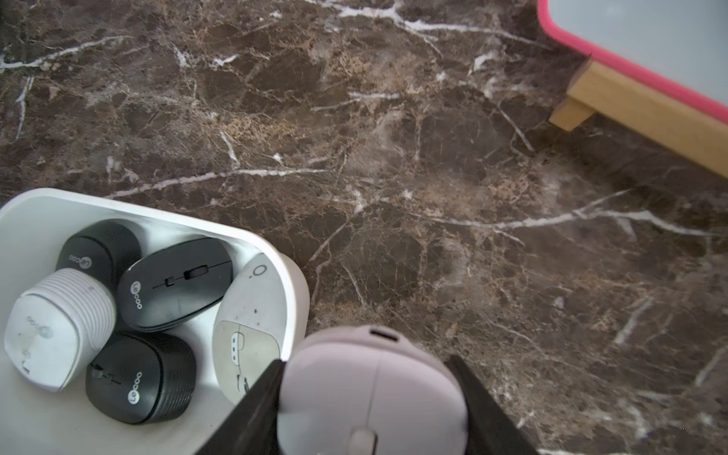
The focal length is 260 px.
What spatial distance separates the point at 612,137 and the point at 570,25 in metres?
0.10

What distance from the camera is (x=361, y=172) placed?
22.8cm

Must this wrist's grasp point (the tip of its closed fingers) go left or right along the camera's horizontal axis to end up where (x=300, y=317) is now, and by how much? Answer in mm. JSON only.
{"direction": "left", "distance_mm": 40}

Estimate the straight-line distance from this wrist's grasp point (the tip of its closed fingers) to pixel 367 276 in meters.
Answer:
0.12

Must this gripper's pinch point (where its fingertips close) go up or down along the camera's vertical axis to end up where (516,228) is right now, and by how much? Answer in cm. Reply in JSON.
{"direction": "up", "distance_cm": 5.1}

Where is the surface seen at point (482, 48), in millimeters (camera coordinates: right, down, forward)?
(110, -152, 230)

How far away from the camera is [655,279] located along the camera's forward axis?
190 mm

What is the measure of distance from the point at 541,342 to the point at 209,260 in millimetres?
267

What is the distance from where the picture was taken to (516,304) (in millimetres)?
198

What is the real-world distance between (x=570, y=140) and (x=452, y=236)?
0.401 feet

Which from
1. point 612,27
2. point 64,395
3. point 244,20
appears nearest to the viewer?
point 612,27

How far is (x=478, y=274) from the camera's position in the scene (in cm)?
20.5

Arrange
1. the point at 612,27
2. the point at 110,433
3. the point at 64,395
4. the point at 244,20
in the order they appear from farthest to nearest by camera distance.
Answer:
the point at 244,20
the point at 64,395
the point at 110,433
the point at 612,27

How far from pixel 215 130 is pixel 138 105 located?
0.10m

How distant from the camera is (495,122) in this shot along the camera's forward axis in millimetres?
220

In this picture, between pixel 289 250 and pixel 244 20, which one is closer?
pixel 289 250

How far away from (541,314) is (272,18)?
35.6cm

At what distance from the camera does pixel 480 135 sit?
220 millimetres

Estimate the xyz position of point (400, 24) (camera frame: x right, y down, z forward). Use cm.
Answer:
(3.8, -18.2, 24.3)

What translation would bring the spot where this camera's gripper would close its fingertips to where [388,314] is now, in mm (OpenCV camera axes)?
(22, 15, 113)

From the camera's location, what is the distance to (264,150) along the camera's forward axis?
0.794 ft

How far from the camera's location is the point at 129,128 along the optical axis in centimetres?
26.4

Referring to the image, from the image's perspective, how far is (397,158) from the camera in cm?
22.6

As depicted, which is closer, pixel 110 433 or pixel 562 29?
pixel 562 29

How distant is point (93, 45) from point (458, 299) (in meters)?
0.46

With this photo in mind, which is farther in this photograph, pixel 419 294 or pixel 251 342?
pixel 419 294

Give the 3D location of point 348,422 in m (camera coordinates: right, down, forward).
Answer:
(-0.003, 0.048, 0.068)
